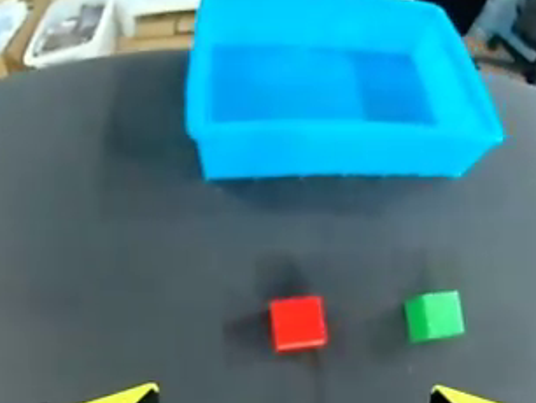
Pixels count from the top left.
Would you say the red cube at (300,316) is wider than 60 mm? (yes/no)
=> no
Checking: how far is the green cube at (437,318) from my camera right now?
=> 23.5 cm
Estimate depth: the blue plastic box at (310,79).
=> 31.5 cm
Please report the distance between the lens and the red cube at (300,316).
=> 22.4 cm
